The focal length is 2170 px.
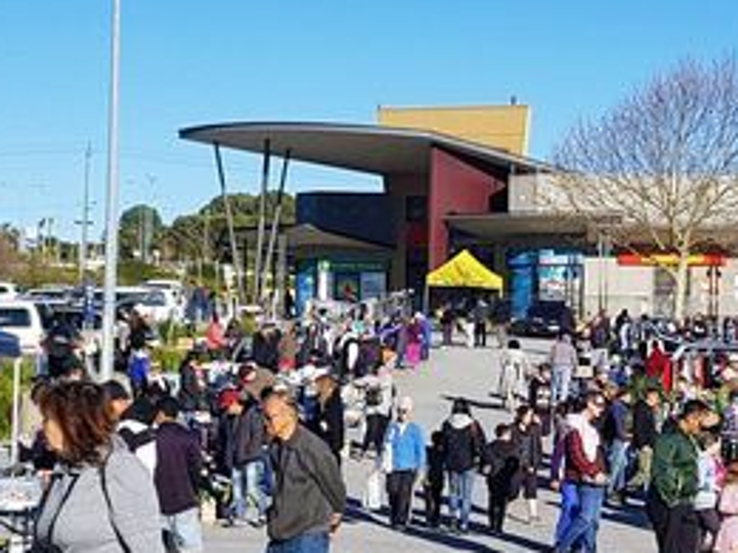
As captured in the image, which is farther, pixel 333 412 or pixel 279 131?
pixel 279 131

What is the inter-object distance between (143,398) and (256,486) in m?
1.57

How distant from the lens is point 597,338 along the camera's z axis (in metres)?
56.8

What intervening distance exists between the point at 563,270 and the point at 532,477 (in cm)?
4604

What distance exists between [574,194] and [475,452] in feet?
121

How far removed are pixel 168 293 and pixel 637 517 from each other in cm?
4215

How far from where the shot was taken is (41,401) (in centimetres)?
777

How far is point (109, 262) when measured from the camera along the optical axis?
33.0m

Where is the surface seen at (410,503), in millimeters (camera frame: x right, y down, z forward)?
(459, 2521, 24053)

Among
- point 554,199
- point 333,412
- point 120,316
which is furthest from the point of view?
point 554,199

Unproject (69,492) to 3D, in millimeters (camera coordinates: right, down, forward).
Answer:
(-1021, 737, 7446)

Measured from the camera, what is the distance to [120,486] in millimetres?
7408

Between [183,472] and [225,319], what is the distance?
42532mm

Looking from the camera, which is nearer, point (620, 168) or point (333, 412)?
point (333, 412)

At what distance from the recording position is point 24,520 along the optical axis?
18593 millimetres

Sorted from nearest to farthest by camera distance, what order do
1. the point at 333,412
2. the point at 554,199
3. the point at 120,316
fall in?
1. the point at 333,412
2. the point at 120,316
3. the point at 554,199

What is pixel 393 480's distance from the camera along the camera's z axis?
74.6 ft

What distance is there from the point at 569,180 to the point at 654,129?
412 centimetres

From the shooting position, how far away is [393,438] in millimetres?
22916

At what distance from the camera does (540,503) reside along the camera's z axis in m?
26.8

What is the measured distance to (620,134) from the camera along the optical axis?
56.4 m

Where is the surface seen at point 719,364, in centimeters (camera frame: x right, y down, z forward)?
(640, 160, 3939)
